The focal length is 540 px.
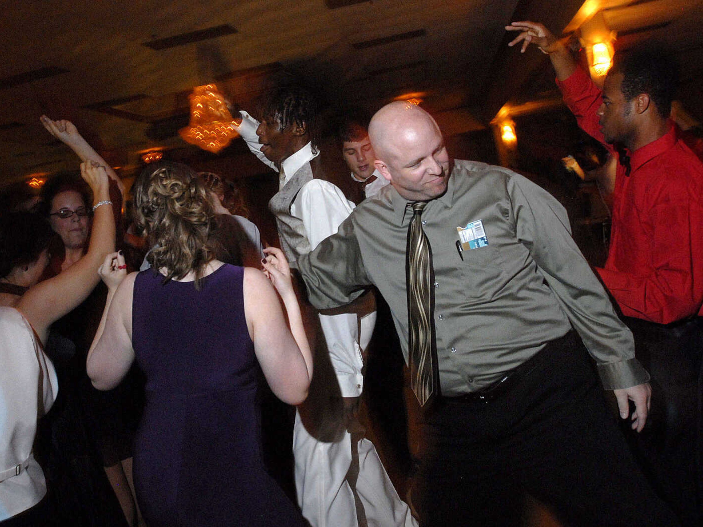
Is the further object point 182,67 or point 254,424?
point 182,67

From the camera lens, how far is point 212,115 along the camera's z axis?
9.51 ft

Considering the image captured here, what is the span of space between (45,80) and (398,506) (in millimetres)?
5294

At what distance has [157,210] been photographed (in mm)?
1502

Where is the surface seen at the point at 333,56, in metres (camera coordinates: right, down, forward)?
(-0.21, -2.35, 6.16)

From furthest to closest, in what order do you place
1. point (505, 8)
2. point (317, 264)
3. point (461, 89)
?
point (461, 89) → point (505, 8) → point (317, 264)

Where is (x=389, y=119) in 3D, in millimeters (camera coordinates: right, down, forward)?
(110, -416, 1568)

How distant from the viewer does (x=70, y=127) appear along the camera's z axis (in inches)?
90.7

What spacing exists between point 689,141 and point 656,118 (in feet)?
4.03

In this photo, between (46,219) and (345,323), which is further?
(46,219)

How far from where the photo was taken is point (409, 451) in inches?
115

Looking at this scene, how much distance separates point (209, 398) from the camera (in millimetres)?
1446

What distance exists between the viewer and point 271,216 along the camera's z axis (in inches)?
321

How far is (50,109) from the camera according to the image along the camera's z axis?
4696mm

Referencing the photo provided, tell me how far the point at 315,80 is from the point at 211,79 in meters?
1.36

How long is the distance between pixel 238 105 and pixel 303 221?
574 cm

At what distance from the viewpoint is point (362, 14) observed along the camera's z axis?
5.07 metres

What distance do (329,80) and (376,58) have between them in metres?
0.79

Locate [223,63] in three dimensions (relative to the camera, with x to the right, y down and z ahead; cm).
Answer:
(-135, -212, 578)

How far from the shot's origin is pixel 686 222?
5.41ft

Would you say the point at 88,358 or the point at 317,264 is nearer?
the point at 88,358

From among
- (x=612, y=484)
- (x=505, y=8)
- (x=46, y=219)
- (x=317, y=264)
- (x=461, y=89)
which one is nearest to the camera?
(x=612, y=484)

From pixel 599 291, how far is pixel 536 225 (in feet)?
0.81
